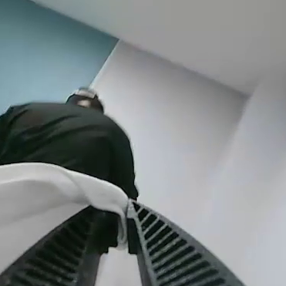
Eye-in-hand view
Work out how far the point at <146, 172> is from the point at <156, 152>. Use metres. 0.14
Work out how far the point at <207, 58> is from the point at <277, 12>. Use metres. 0.57
Work out how far the point at <175, 179> is from the point at <255, 179>. Use metres. 0.47
For my depth test, please say which of the point at <146, 172> and the point at <32, 275> is the farther object. point at <146, 172>
For the point at <207, 58> and the point at <277, 12>, which is farther from the camera? point at <207, 58>
what depth is the point at <255, 179> at
Use metres. 1.84
